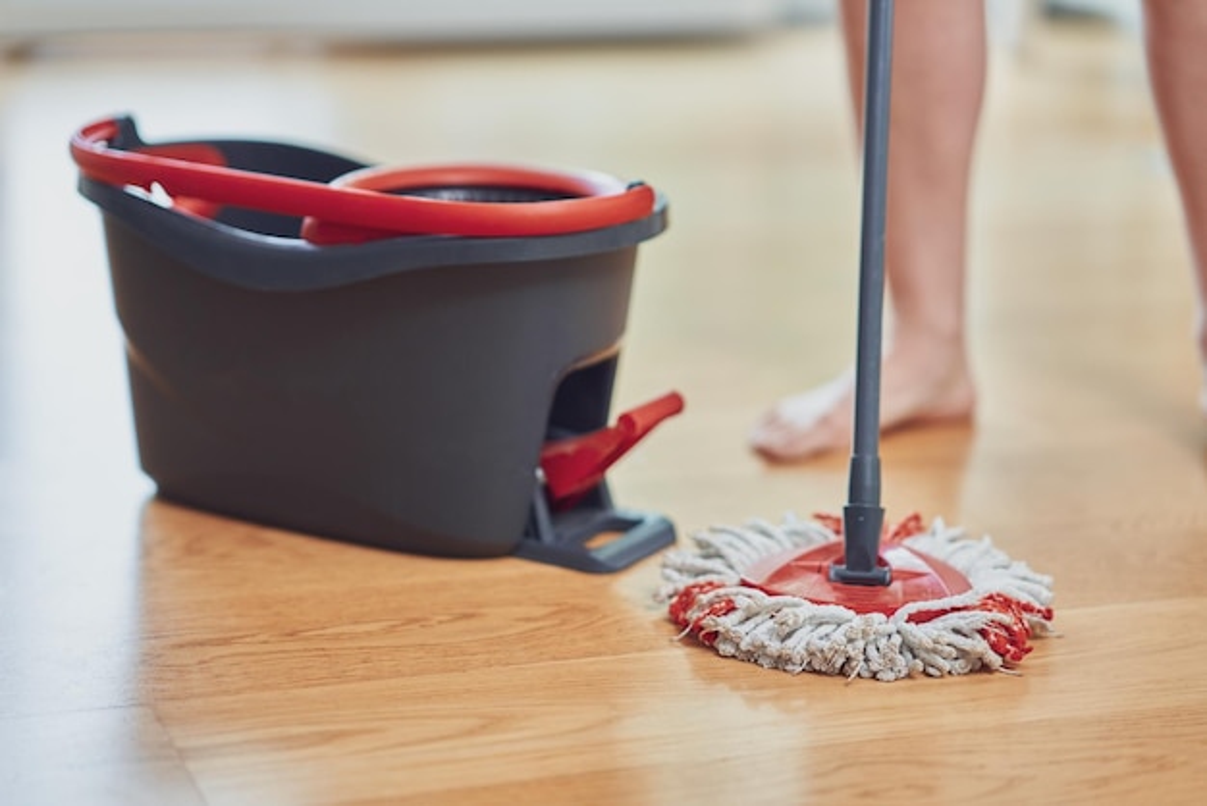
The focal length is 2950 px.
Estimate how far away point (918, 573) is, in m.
2.066
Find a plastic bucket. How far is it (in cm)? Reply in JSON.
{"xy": [369, 367], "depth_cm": 216.8}
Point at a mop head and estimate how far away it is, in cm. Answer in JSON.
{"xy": [849, 631], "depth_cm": 198.4}
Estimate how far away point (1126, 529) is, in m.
2.293
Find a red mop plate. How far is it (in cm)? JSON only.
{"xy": [857, 596], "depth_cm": 202.8}
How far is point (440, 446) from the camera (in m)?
2.175
